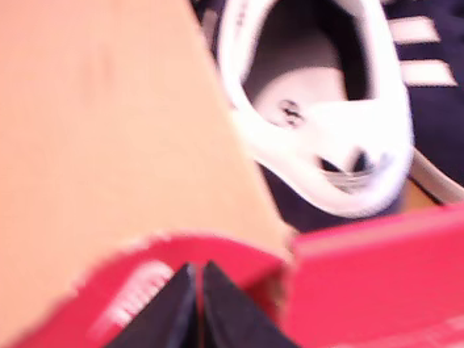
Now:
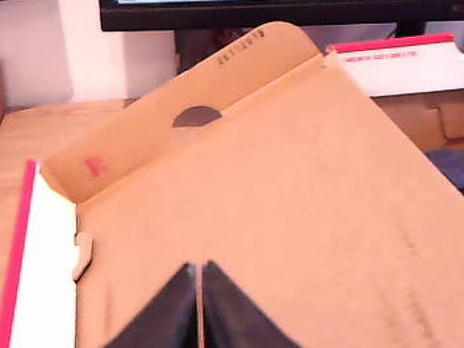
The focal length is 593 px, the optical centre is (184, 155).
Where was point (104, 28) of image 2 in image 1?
out of view
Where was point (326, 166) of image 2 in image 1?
out of view
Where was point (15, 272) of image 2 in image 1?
out of view
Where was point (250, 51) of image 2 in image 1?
out of view
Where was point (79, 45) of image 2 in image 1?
out of view
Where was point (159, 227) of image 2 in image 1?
out of view
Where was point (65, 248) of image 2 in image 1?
out of view
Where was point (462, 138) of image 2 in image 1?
out of view
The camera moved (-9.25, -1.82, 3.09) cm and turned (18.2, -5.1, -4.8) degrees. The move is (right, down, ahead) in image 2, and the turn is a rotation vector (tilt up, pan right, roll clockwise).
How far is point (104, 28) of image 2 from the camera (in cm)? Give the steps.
Match in image 1: out of view, so can't triangulate
Depth ≈ 46.2 cm
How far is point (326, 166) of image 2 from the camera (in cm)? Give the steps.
Match in image 1: out of view, so can't triangulate
Depth ≈ 30.5 cm
